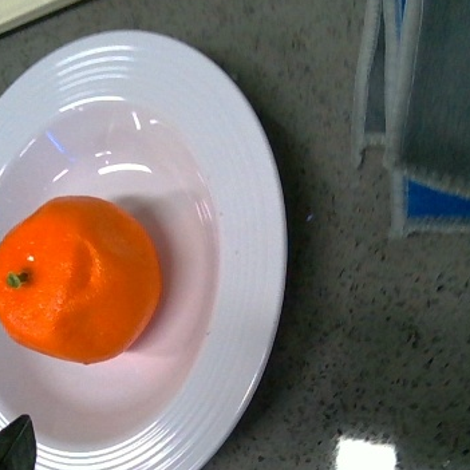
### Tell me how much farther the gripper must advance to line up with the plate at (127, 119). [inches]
Roughly 7.2 in

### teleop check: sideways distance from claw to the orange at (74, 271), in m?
0.057 m left

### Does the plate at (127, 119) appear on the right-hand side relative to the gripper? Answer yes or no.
No

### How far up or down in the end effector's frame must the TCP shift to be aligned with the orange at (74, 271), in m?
0.021 m down

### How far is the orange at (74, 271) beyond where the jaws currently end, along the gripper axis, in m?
Roughly 0.112 m

